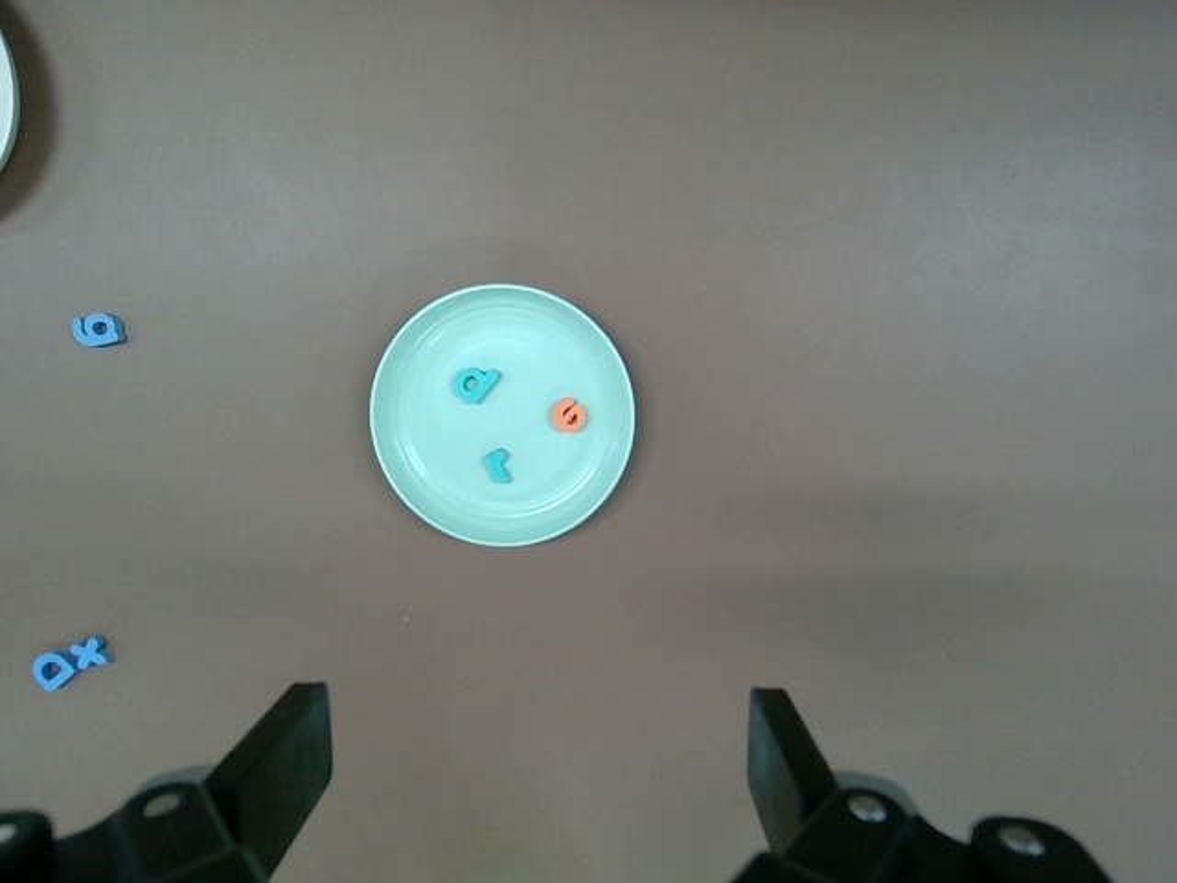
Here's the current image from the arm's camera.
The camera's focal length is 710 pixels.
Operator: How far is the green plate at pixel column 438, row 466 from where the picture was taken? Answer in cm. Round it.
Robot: 56
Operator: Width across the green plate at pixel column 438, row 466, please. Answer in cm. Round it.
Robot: 20
